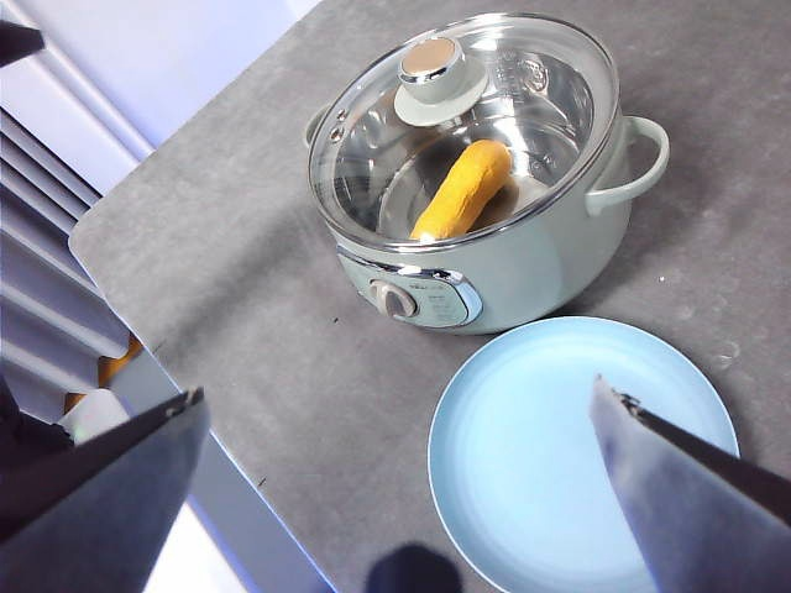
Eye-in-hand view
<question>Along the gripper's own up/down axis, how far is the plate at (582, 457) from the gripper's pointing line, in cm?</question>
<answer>down: 17.0 cm</answer>
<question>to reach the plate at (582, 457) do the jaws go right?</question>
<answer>yes</answer>
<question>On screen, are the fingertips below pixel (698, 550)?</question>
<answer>no</answer>
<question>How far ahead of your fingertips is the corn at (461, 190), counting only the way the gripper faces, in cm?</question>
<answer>about 33.3 cm</answer>
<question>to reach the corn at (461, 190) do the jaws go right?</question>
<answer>yes</answer>
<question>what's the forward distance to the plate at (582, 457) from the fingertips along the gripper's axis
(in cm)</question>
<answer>about 20.1 cm</answer>
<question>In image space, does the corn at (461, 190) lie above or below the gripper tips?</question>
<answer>above</answer>
